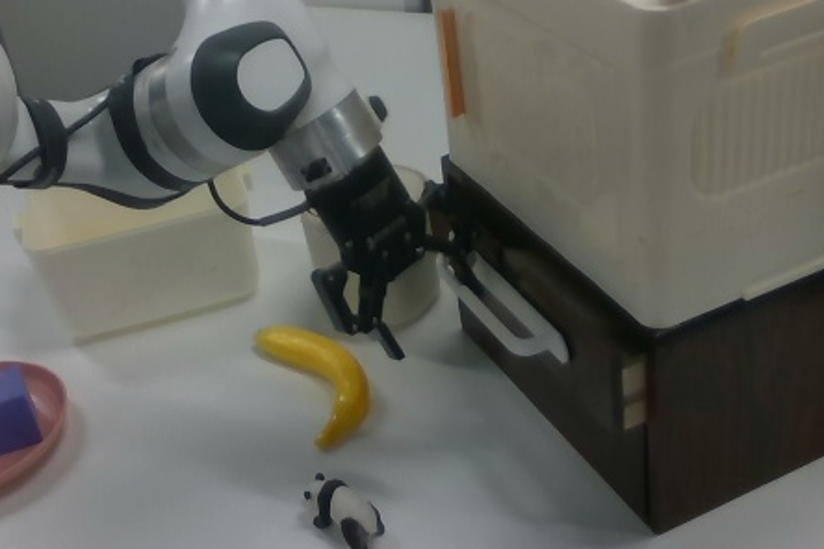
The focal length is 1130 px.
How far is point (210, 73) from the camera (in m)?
0.78
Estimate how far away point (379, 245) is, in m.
0.94
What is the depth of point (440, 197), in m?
0.96
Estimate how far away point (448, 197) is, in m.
0.96
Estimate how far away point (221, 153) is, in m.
0.80
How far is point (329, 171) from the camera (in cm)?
88.5
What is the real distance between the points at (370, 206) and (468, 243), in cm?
11.6
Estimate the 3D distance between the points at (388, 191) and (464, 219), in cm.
9.0
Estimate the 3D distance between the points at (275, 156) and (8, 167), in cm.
21.7
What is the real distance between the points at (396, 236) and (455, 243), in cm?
5.7
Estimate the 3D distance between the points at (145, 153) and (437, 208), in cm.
26.3
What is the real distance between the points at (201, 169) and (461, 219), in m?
0.25
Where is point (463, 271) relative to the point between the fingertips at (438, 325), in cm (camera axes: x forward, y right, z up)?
0.2, 2.1, 4.7
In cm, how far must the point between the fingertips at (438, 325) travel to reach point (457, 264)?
5.6
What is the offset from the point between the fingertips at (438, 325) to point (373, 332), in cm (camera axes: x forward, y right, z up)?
-3.4, -5.6, -0.4
